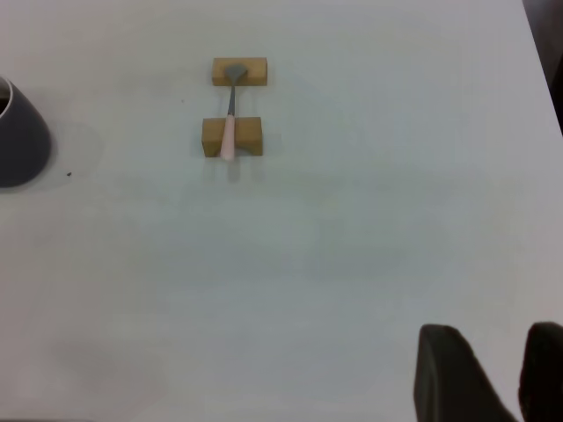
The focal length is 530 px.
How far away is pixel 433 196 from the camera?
0.546 metres

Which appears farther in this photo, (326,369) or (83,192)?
(83,192)

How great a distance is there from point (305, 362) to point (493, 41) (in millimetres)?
454

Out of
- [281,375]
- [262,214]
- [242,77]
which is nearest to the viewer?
[281,375]

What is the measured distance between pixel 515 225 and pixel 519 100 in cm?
16.4

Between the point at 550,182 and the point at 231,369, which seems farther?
the point at 550,182

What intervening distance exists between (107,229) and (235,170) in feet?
0.464

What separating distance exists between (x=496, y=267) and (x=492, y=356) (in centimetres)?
8.6

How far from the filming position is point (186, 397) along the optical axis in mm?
450

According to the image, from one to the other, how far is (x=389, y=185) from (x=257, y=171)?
13.8 cm

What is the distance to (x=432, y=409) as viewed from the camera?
9.3cm

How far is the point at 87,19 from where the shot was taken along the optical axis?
2.213 feet

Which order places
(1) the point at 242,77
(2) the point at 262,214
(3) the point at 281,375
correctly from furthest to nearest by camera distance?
(1) the point at 242,77, (2) the point at 262,214, (3) the point at 281,375

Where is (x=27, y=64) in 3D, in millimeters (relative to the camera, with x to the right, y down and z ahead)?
(-294, -178, 637)

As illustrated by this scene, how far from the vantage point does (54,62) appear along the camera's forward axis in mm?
638

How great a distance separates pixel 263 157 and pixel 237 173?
0.033 meters

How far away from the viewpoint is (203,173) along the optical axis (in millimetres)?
561

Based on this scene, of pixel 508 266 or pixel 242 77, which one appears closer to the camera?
pixel 508 266

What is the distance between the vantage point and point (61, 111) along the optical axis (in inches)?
23.72

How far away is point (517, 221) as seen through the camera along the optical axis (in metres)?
0.531

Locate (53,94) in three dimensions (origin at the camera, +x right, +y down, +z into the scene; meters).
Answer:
(-0.254, -0.138, 0.614)

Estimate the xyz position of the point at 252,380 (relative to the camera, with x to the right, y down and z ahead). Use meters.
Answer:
(-0.020, 0.141, 0.457)

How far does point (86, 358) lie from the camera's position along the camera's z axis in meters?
0.467
